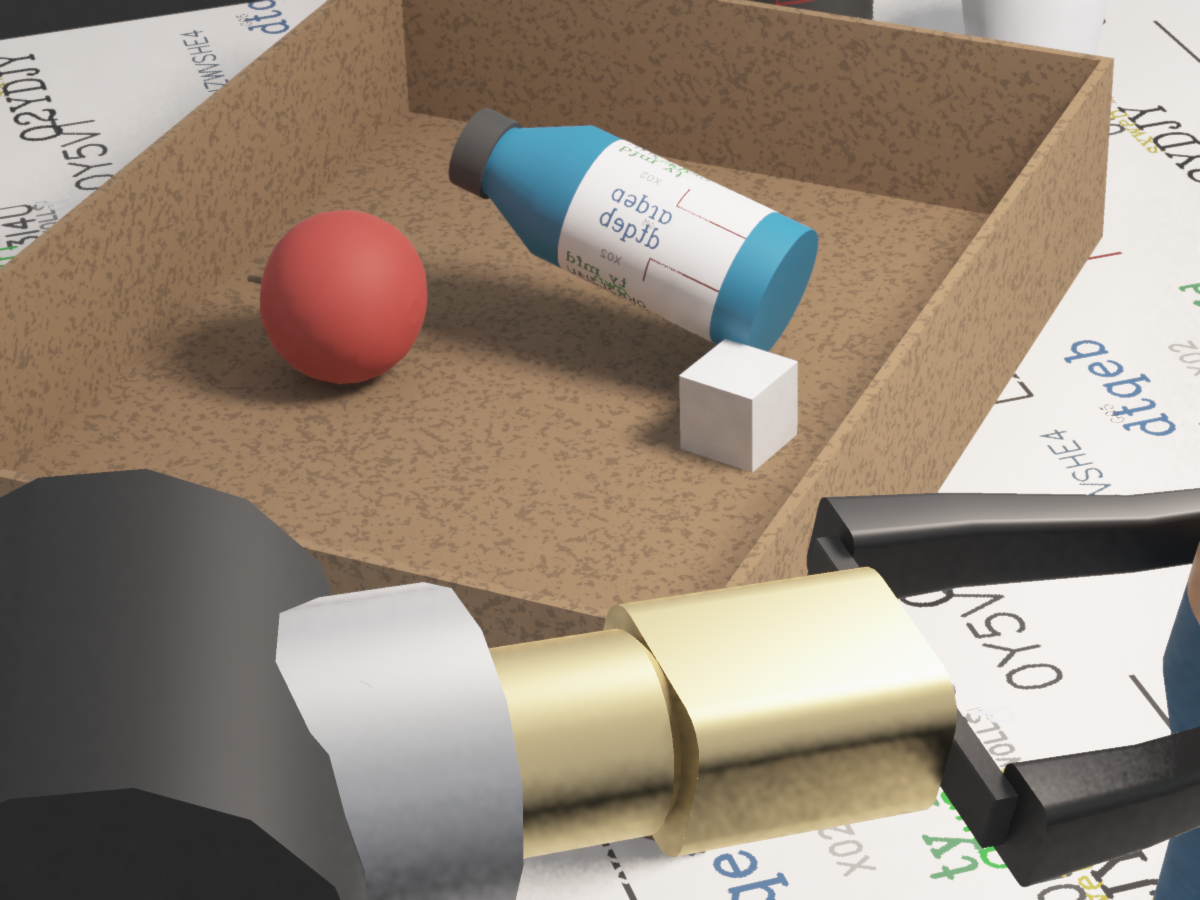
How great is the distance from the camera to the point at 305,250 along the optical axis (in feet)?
3.643

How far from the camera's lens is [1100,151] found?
47.12 inches

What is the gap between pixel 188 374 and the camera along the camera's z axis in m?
1.152

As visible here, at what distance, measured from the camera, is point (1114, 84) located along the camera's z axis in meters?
1.340

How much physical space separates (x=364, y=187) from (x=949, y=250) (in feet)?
0.771

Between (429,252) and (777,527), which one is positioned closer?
(777,527)

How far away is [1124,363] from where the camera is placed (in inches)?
45.16

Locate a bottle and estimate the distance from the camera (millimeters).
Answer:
(641, 226), 1103 millimeters

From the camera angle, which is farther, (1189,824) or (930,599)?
(930,599)

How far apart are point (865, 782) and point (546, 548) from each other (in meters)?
0.407

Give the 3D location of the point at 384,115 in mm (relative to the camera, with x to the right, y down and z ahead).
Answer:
(-88, -137, 1309)

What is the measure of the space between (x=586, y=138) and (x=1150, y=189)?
0.856 ft

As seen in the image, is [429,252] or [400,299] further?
[429,252]

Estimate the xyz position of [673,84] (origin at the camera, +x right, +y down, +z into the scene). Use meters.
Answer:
(0.029, -0.145, 1.269)

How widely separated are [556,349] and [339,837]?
593mm

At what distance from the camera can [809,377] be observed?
1.139 meters

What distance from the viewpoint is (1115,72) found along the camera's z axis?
135.0cm

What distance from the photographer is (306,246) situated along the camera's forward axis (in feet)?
3.647
